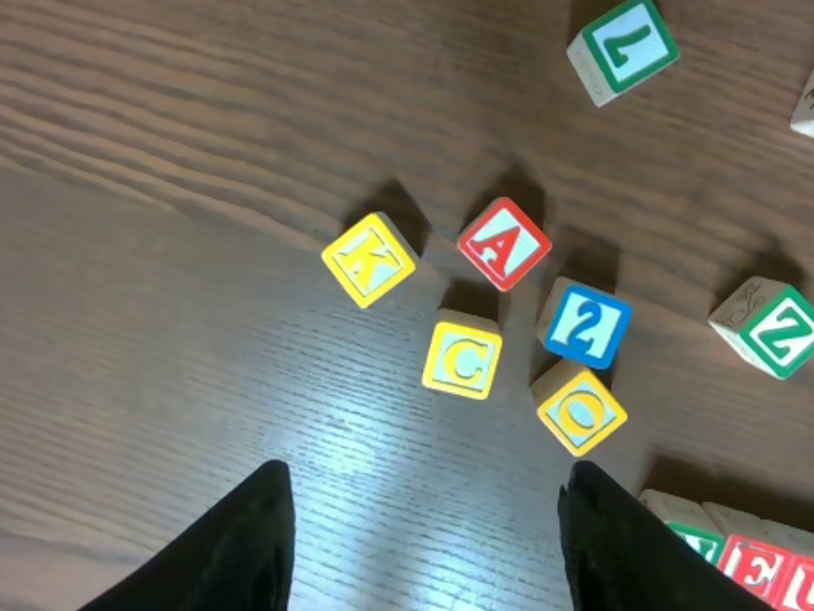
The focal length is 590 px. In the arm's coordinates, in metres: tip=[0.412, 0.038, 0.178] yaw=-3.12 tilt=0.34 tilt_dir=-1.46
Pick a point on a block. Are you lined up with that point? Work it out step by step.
Block: at (506, 242)
Where the gripper would land: (431, 323)
Error right in the picture ~ 0.031 m
Error up in the picture ~ 0.036 m
Picture right, in the arm's axes = (cos(yaw), sin(yaw)) = (cos(-3.12), sin(-3.12)) = (-1.000, -0.022)
Picture up, in the arm's axes = (-sin(yaw), cos(yaw)) = (0.022, -1.000)
Move = error right * picture right + error up * picture up = 0.031 * (-1.000, -0.022) + 0.036 * (0.022, -1.000) = (-0.030, -0.037) m
New position = tip + move = (0.412, 0.038) + (-0.030, -0.037) = (0.382, 0.001) m
Distance to move = sqrt((-0.030)**2 + (-0.037)**2) = 0.048 m
Lined up (within 0.02 m)? 0.048 >= 0.02, so no
